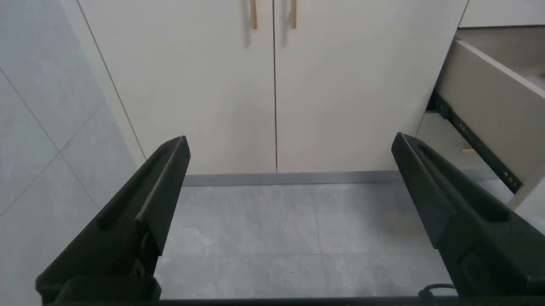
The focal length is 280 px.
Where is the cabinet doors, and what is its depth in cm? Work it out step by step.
Location: (269, 76)
Opposite edges: (116, 87), (274, 85)
Apparent size = sqrt((274 - 116)^2 + (87 - 85)^2) = 158 px
Real size ≈ 39.2 cm
Distance = focal length * real size / apparent size = 280 * 39.2 / 158 = 69.5 cm
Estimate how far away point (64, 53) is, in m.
0.560
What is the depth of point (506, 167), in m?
0.515
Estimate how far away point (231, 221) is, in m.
0.909
